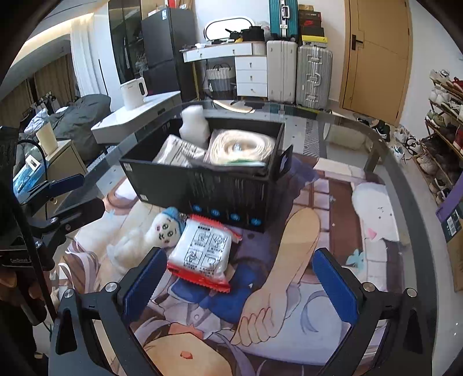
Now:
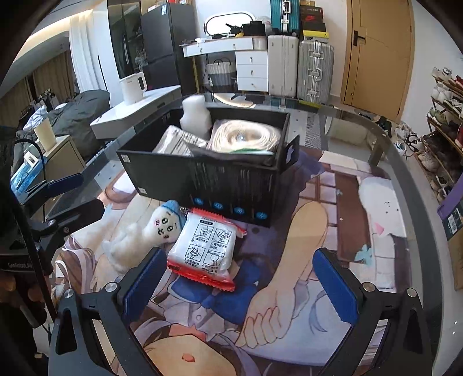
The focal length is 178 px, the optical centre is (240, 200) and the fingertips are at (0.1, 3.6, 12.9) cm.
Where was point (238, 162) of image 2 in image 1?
[233, 172]
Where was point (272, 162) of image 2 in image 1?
[265, 172]
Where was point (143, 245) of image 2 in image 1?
[145, 249]
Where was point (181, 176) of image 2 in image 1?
[181, 184]
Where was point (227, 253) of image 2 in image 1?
[223, 257]
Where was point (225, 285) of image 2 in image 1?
[221, 287]
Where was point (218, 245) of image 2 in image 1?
[215, 250]
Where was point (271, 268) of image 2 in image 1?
[265, 272]
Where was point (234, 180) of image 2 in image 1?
[230, 190]
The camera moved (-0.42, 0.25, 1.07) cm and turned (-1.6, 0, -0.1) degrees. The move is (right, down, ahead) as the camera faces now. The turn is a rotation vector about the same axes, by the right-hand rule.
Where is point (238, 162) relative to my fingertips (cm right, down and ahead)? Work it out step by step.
Match in image 1: (233, 172)
Lens distortion: small
With the camera's turn undone = (233, 172) rotated by (1.6, 0, 0.1) degrees = (233, 167)
Disparity in x = 233 - 238 = -5 px, too small to triangulate
Estimated depth ~ 12.6 cm
Right of the camera = (x - centre x) * depth / focal length = (238 - 240) * 12.6 / 178 = -0.1 cm
Down from the camera = (y - centre y) * depth / focal length = (162 - 200) * 12.6 / 178 = -2.7 cm
From the fingertips = (right, down, depth) - fingertips = (-0.1, -2.7, 12.6) - (0.1, 3.6, 12.9) = (-0.2, -6.3, -0.3) cm
Between the fingers? no
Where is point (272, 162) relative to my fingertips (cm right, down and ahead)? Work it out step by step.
Match in image 1: (265, 172)
Lens distortion: small
With the camera's turn undone = (265, 172) rotated by (1.6, 0, 0.1) degrees = (265, 167)
Disparity in x = 265 - 272 = -7 px, too small to triangulate
Estimated depth ~ 12.6 cm
Right of the camera = (x - centre x) * depth / focal length = (272 - 240) * 12.6 / 178 = 2.3 cm
Down from the camera = (y - centre y) * depth / focal length = (162 - 200) * 12.6 / 178 = -2.7 cm
From the fingertips = (right, down, depth) - fingertips = (2.3, -2.7, 12.6) - (0.1, 3.6, 12.9) = (2.2, -6.3, -0.3) cm
Between the fingers? no
